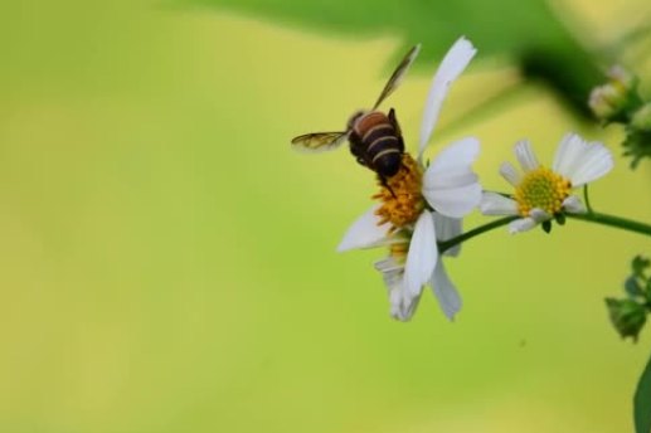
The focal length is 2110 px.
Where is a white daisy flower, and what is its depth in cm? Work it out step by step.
Location: (423, 207)
Edges: (396, 317), (464, 38)
Apparent span = sqrt((464 - 396)^2 + (317 - 38)^2) = 287 px
Physical span: about 3.0 cm
Distance = focal length * physical span / apparent span = 2110 * 3.0 / 287 = 22.1 cm
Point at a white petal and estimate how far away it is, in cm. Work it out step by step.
Location: (442, 87)
Edges: (418, 157), (464, 38)
Apparent span = sqrt((464 - 418)^2 + (157 - 38)^2) = 128 px
Physical span: about 1.3 cm
Distance = focal length * physical span / apparent span = 2110 * 1.3 / 128 = 21.4 cm
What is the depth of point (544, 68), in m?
0.297
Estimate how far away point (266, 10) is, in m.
0.286
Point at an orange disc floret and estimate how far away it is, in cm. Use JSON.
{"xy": [402, 195], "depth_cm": 22.3}
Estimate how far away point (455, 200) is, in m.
0.212
